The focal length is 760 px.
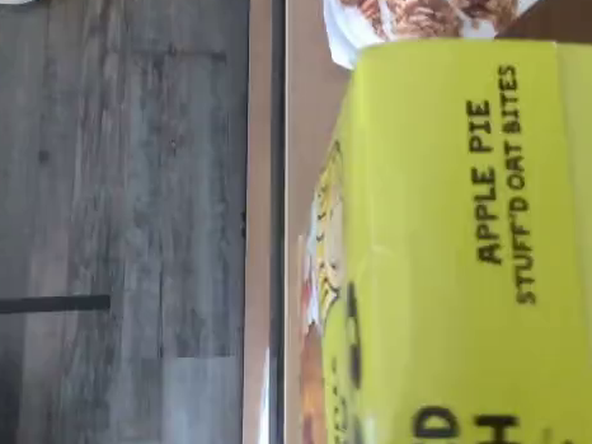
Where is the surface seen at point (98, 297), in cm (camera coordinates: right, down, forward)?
(-25.6, 9.7, 99.2)

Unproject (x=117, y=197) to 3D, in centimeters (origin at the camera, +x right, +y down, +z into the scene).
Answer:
(-24.0, -3.2, 102.7)

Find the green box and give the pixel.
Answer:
(492, 269)

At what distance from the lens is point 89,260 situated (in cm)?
100.3

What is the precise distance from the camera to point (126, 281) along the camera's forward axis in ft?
3.280

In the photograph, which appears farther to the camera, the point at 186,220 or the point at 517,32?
the point at 186,220

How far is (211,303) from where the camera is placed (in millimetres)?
1004

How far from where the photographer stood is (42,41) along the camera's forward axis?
1074mm

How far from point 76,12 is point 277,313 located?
3.010 ft

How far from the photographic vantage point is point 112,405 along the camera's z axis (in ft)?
3.146

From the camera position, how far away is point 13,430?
37.03 inches

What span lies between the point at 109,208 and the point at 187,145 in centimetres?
13.6

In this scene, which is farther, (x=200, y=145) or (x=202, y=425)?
(x=200, y=145)

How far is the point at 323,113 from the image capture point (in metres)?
0.295

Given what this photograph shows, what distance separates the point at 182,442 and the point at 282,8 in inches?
29.38

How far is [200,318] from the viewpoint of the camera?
3.272 feet

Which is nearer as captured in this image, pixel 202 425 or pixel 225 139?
pixel 202 425

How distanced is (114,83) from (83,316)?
32.6cm
